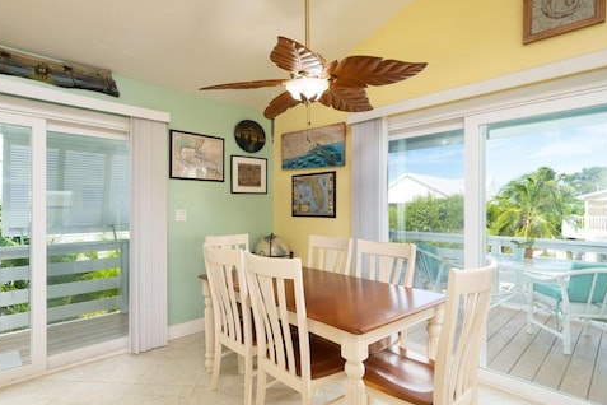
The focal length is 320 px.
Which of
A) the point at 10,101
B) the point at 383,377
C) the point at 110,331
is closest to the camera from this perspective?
the point at 383,377

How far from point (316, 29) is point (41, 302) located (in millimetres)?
3094

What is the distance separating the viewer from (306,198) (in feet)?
11.6

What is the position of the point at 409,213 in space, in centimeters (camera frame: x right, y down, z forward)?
(89, 10, 295)

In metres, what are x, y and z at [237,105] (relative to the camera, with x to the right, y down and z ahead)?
(-0.76, -1.08, 3.54)

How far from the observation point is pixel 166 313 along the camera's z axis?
9.28 feet

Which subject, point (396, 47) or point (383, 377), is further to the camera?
point (396, 47)

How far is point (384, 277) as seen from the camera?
2383 mm

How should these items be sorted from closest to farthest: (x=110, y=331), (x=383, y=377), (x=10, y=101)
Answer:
(x=383, y=377) → (x=10, y=101) → (x=110, y=331)

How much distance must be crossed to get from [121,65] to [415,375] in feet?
9.85

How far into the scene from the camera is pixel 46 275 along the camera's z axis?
2292 millimetres

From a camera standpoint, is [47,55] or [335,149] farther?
[335,149]

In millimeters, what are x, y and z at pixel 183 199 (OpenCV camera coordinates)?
(-1205, -30, 3091)

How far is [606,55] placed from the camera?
2.00 m

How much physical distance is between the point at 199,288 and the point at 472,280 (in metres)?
2.62

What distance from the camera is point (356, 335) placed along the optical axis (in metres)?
1.43

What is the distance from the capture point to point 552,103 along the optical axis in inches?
88.0

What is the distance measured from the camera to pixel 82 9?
6.59 ft

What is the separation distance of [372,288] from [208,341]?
1.31 metres

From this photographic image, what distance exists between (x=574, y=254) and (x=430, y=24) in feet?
6.26

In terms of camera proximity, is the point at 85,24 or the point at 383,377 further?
the point at 85,24

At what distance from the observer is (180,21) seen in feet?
7.69

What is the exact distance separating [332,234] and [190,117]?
1.86m
